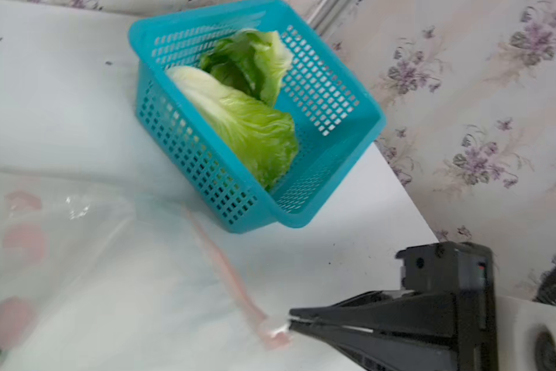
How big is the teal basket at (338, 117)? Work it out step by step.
True size ≈ 26.3 cm
Opposite edges: (176, 13), (328, 197)
Apparent size = √((328 − 176)² + (197 − 13)²) = 239 px
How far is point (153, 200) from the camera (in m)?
0.435
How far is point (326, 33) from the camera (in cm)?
90.8
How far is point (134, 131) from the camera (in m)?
0.471
